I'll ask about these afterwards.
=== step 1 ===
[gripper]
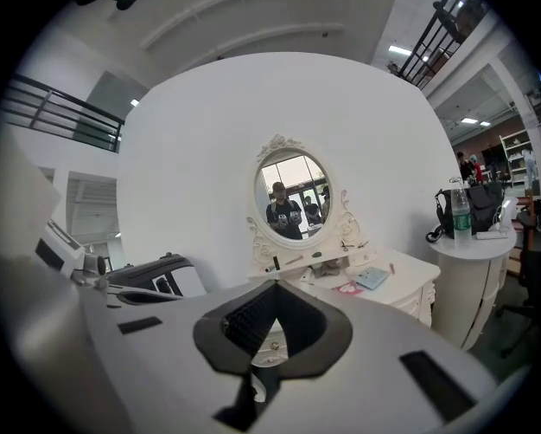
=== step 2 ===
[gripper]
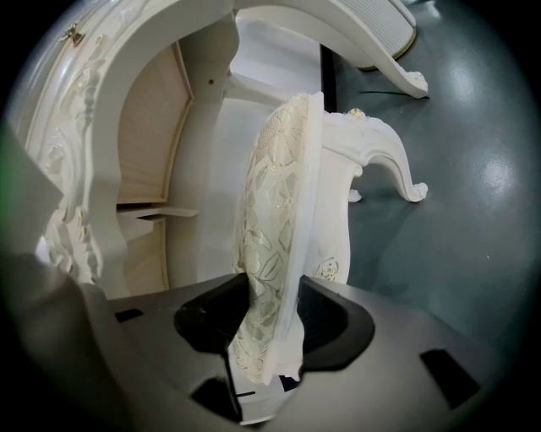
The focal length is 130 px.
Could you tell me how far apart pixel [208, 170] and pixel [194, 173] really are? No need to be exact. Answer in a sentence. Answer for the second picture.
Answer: In the real scene, pixel [208, 170] and pixel [194, 173] are separated by 0.04 meters, point to point.
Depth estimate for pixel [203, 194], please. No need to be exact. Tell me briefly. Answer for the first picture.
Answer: Looking through the camera, pixel [203, 194] is about 0.80 meters away.
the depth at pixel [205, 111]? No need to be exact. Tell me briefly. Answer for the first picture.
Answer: Pixel [205, 111] sits 0.80 meters from the camera.
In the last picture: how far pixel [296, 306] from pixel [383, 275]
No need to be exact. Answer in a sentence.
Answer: A string stretched from pixel [296, 306] to pixel [383, 275] would measure 0.40 meters.
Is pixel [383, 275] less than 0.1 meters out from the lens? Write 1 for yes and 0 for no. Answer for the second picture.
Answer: 0
